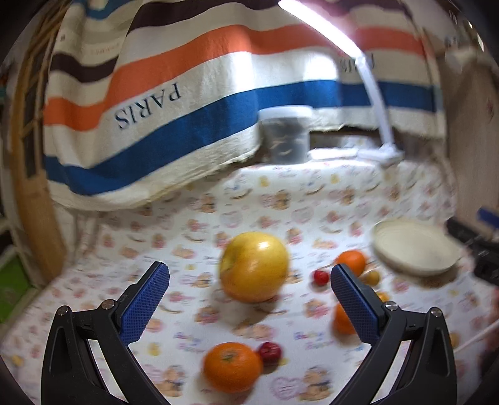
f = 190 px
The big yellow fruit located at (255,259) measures 7.6cm across.
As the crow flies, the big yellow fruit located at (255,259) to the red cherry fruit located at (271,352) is 9.5cm.
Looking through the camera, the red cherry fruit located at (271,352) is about 13.2cm away.
